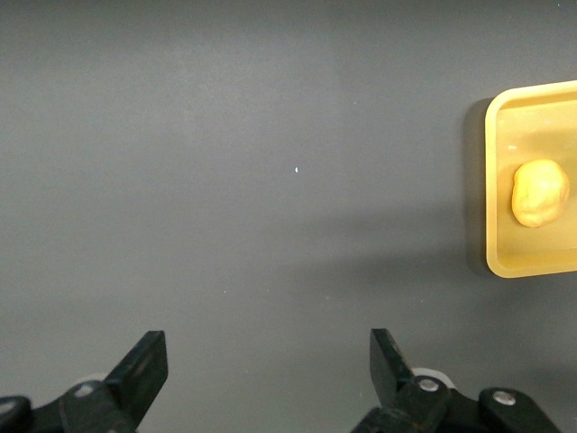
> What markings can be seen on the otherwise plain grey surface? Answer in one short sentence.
It has a few tiny pale specks on it.
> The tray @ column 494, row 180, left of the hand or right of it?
right
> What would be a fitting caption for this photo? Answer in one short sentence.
A robot gripper near a yellow tray holding a rounded yellow lump.
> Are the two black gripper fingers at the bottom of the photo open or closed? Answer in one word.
Open
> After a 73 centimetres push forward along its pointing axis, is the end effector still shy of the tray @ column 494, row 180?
no
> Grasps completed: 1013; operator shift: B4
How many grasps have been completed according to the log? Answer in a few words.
1013 grasps
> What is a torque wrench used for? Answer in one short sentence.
It tightens a bolt or nut to a set torque.
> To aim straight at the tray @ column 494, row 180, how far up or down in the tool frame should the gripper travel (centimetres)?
up: 8.9 centimetres
